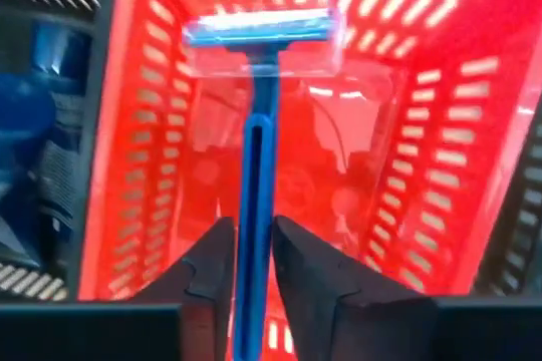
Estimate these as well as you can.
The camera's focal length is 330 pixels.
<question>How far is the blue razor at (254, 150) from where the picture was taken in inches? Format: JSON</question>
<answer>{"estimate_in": 3.8}</answer>
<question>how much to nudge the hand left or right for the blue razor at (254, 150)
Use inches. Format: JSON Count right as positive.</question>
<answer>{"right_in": -0.1}</answer>
